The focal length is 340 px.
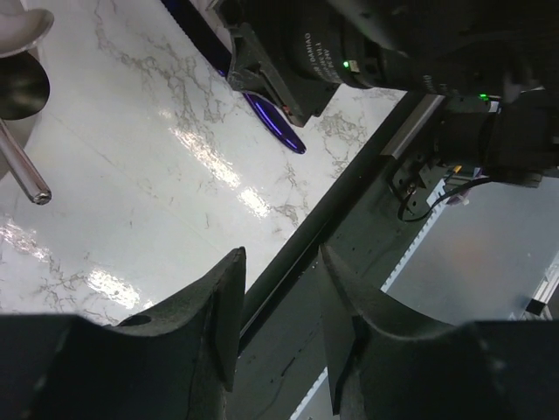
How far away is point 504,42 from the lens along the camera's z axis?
0.346 ft

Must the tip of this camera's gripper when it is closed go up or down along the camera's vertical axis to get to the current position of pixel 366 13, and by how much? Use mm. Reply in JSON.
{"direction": "up", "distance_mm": 72}

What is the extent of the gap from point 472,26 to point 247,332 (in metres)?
0.318

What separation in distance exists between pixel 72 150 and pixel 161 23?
0.364 ft

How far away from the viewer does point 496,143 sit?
0.334 metres

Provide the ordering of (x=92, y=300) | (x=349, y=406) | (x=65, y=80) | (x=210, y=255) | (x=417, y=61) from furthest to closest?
(x=210, y=255)
(x=92, y=300)
(x=65, y=80)
(x=417, y=61)
(x=349, y=406)

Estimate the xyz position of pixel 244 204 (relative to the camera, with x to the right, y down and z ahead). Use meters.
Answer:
(-0.036, -0.007, 0.311)

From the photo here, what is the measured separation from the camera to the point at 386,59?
14.2cm

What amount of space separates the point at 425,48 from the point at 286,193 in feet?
0.769

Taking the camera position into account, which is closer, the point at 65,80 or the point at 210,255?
the point at 65,80

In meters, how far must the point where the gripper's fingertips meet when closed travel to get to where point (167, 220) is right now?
0.159

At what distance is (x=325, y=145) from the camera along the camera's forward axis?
34.5 cm

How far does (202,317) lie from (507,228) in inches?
24.80

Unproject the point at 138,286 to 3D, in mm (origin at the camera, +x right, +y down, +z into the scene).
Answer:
(-118, 61, 276)

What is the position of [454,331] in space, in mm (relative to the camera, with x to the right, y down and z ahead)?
(20, 14, 40)

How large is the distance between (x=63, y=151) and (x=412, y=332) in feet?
0.822

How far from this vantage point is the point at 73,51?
0.223m

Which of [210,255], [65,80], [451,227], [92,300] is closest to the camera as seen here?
[65,80]

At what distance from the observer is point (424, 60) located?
13.1 cm

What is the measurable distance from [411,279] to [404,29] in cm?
41.4

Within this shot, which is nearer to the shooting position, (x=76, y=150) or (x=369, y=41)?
(x=369, y=41)

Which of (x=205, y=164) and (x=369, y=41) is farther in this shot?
(x=205, y=164)

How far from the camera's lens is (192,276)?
0.982ft

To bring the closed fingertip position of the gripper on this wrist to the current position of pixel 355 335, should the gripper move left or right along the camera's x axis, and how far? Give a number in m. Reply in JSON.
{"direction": "right", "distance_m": 0.017}

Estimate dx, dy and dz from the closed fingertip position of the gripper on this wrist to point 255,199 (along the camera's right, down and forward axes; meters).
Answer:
(-0.025, -0.030, 0.167)

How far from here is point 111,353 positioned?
0.039 metres

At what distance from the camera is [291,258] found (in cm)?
35.6
